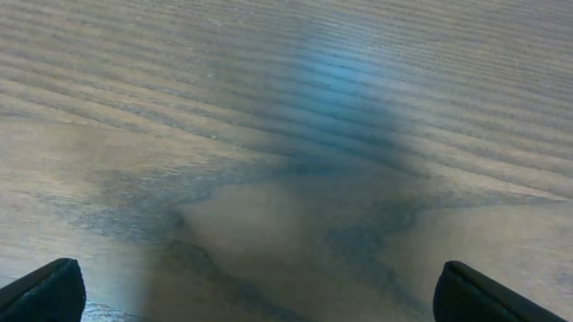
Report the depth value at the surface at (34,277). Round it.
approximately 8 cm
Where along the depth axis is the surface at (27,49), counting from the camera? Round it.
approximately 17 cm
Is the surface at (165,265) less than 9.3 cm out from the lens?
no
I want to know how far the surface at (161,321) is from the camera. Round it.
approximately 15 cm
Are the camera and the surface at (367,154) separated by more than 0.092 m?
yes
